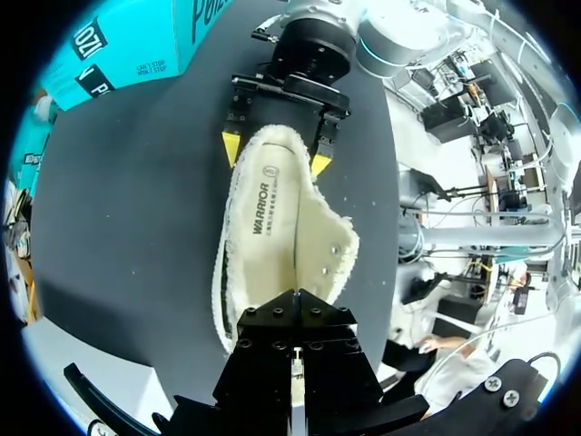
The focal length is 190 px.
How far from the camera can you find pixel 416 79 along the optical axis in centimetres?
110.9

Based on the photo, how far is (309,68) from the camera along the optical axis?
0.449ft

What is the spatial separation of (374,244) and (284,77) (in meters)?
0.253

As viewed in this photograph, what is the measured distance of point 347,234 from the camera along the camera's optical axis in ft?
0.449

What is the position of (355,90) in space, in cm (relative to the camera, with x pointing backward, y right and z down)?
(-28.3, 11.1, -24.8)

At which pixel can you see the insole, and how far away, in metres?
(269, 227), 0.192 metres

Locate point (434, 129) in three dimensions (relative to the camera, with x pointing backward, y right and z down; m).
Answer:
(-1.436, 1.444, -0.979)

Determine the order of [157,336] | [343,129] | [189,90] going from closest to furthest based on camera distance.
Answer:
1. [157,336]
2. [189,90]
3. [343,129]

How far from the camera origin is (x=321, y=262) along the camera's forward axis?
15.2 cm

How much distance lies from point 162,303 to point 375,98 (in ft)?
1.586

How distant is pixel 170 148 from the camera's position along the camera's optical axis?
6.92 inches

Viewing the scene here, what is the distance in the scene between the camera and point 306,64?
0.129m

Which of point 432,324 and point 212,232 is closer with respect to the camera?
point 212,232

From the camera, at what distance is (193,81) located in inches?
7.19

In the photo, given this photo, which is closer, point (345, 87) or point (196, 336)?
point (196, 336)

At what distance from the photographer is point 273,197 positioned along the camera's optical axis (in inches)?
7.63

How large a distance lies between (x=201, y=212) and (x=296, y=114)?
0.177 m

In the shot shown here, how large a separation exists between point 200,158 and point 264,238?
0.117 m
